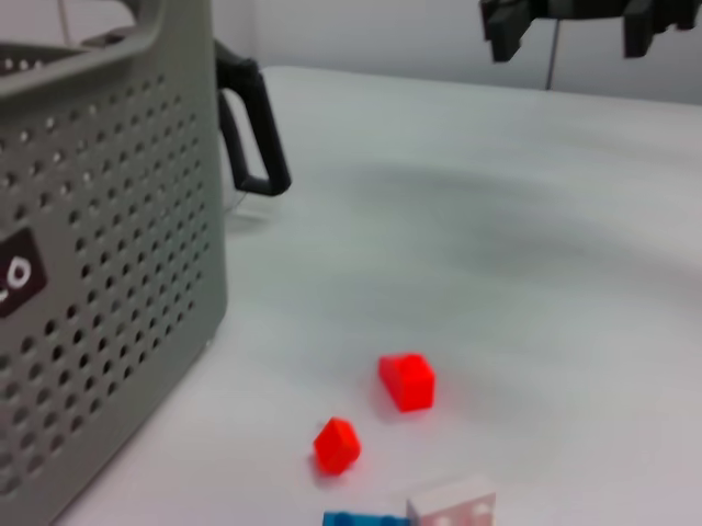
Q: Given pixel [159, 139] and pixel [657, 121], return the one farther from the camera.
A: Pixel [657, 121].
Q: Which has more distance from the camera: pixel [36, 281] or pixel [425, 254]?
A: Pixel [425, 254].
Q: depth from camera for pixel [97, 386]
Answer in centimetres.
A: About 24.1cm.
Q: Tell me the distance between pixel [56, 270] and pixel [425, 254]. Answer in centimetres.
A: About 26.4cm.
